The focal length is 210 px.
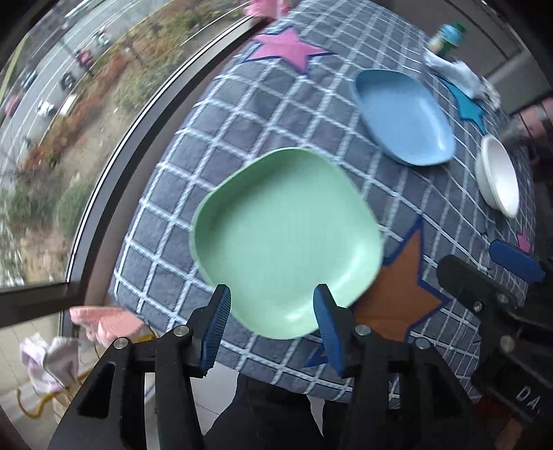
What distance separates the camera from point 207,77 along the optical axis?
60.6 centimetres

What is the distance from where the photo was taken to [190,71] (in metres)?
0.549

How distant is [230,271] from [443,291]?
0.244m

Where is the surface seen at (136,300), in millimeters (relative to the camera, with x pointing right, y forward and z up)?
(-133, 172, -63)

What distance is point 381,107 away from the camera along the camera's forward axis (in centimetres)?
19.6

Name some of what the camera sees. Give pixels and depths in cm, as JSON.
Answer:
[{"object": "green plate", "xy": [287, 239], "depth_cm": 18.0}]

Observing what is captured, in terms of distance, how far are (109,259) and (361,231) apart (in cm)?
84.2

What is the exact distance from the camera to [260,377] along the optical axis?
0.170m

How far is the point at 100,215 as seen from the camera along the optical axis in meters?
0.523

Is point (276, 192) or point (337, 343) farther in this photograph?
point (276, 192)

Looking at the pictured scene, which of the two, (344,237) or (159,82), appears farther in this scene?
(159,82)

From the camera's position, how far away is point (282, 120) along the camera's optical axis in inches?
7.44

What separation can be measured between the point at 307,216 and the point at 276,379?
0.512 feet

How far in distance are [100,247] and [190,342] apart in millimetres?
757

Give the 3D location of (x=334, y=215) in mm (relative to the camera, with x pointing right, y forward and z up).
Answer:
(55, 180, 18)

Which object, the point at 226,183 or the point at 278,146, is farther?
the point at 278,146

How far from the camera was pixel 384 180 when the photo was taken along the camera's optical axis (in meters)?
0.191

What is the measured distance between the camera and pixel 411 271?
187 mm
